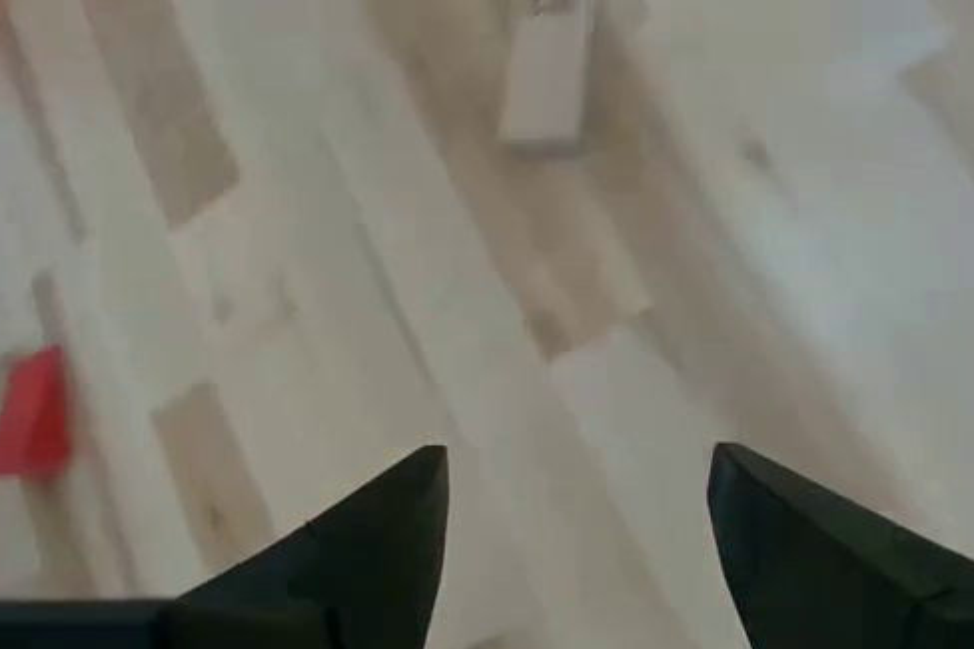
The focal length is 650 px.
Check whether the red block near x=28, y=446 sits less than 100 millimetres away from the jaw tips. Write 1 for yes and 0 for no.
Answer:
0
